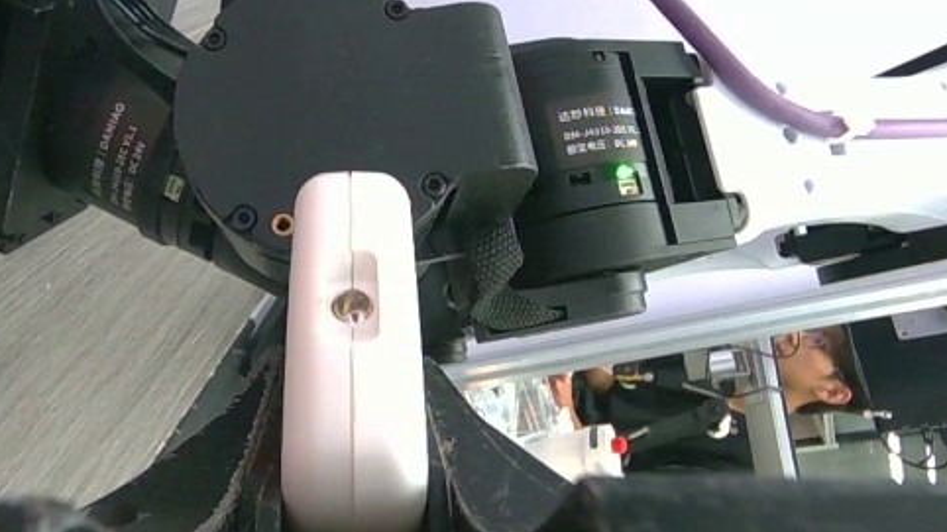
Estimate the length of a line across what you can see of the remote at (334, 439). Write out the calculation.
Real size: about 1.6 cm
Edges: (281, 439), (427, 439)
Size in the image = 427 - 281 = 146 px
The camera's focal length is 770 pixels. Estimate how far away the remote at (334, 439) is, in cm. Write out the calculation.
Distance from the camera = focal length * real size / size in the image = 770 * 1.6 / 146 = 8.4 cm
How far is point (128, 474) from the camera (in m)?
0.373
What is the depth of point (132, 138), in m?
0.209
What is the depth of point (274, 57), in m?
0.145
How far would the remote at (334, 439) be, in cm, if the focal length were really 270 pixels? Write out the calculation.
Distance from the camera = focal length * real size / size in the image = 270 * 1.6 / 146 = 3.0 cm
